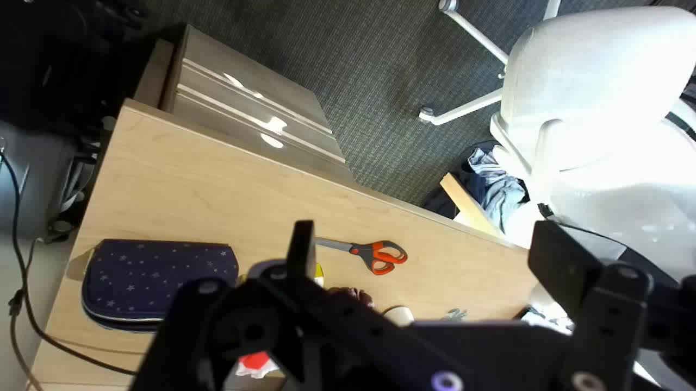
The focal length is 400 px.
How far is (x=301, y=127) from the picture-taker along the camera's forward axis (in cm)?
92.7

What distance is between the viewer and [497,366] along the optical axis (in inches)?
3.28

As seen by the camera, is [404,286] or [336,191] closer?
[336,191]

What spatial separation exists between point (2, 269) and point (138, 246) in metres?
0.71

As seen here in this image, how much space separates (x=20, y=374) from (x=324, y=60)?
3.531 feet

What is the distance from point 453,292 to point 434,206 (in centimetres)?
87.9

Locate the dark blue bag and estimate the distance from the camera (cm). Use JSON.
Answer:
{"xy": [155, 277], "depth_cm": 53.1}

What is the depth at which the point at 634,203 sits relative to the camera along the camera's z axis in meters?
0.98

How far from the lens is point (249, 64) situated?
111.9cm

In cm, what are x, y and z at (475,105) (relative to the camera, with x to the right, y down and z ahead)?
(42.7, -31.6, 136.5)

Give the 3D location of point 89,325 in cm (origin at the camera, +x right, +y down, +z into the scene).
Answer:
(-42.0, 20.6, 64.1)

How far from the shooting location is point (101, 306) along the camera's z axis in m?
0.48

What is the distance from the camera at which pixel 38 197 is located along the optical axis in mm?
1088

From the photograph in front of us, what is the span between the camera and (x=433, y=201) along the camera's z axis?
171.9 cm

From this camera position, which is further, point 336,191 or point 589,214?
point 589,214

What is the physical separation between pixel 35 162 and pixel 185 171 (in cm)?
78.3

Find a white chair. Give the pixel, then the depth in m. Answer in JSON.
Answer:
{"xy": [590, 67], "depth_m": 0.960}

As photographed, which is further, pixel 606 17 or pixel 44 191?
pixel 44 191

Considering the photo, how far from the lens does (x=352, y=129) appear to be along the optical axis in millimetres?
1456

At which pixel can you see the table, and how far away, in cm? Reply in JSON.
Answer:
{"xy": [218, 190], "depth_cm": 55.3}
